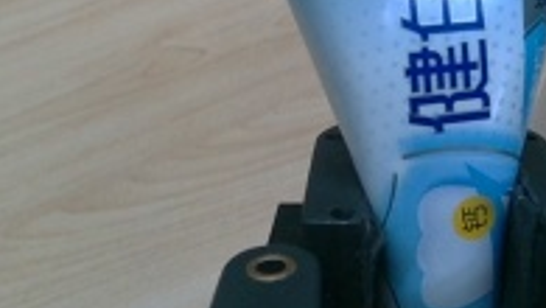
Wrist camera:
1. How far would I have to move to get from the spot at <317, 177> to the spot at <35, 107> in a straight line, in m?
Approx. 0.243 metres
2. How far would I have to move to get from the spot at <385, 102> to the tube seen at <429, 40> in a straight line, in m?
Approx. 0.010 metres
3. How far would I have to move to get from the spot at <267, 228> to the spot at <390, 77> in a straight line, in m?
Approx. 0.185 metres
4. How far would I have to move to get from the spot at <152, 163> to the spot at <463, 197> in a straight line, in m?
Approx. 0.214 metres
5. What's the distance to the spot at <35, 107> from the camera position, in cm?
Approx. 30.2 centimetres
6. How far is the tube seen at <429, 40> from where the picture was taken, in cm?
Approx. 7.7 centimetres
